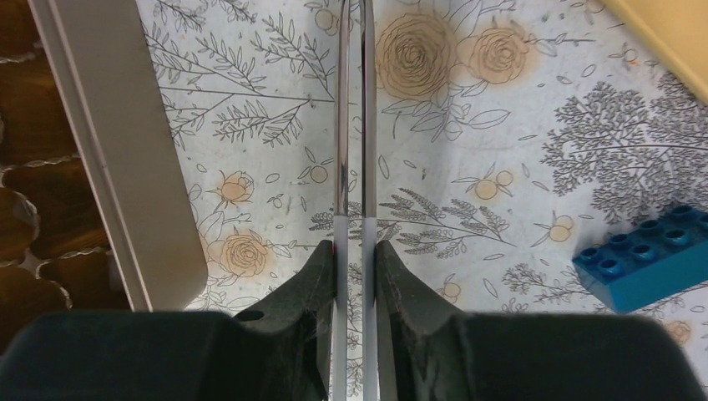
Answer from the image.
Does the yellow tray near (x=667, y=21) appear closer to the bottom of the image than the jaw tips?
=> No.
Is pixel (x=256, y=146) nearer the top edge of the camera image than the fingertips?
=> Yes.
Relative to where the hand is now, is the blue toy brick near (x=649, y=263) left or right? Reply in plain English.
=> With the gripper as reference, the blue toy brick near (x=649, y=263) sits to the right.
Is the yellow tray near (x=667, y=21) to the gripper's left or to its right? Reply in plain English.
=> The side of the gripper that the yellow tray near (x=667, y=21) is on is the right.
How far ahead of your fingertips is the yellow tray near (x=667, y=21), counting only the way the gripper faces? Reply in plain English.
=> Looking down the gripper's axis, the fingertips are behind the yellow tray near (x=667, y=21) by 3.5 inches.
